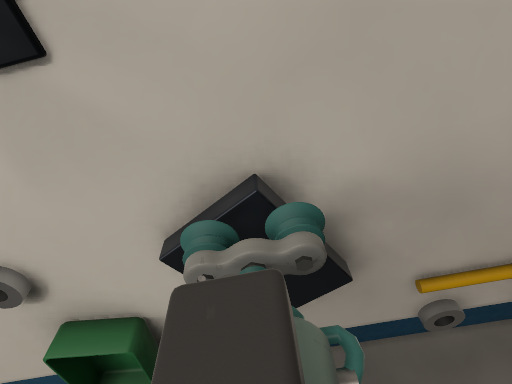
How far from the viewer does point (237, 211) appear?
0.17 m

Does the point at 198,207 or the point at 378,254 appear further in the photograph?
the point at 378,254

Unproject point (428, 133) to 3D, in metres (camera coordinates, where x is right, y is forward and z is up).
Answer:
(0.104, 0.167, 0.035)

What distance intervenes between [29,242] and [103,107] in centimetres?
12.9

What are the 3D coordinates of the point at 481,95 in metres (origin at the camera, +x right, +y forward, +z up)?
(0.126, 0.155, 0.054)

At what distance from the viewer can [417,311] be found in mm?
288

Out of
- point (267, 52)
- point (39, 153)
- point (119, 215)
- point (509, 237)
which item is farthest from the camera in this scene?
point (509, 237)

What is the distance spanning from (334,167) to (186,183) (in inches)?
3.78

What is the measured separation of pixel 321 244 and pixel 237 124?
8.0cm

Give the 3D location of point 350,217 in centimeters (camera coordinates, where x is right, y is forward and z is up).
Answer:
(7.0, 20.4, -1.9)

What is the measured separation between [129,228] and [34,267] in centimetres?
9.2

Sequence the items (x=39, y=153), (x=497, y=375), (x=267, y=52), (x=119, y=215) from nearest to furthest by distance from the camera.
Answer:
1. (x=267, y=52)
2. (x=39, y=153)
3. (x=119, y=215)
4. (x=497, y=375)

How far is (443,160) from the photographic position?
0.587ft

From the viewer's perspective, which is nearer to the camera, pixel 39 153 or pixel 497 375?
pixel 39 153

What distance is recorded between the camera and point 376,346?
6.136ft

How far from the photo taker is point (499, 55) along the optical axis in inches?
5.62

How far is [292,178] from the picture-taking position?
7.13 inches

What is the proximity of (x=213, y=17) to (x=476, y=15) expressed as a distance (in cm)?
12.4

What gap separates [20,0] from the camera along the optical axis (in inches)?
4.69

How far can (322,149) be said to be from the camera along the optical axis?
0.17 metres

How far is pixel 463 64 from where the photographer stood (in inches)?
5.68

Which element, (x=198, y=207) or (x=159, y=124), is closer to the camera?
(x=159, y=124)

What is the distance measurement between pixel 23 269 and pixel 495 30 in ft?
1.12
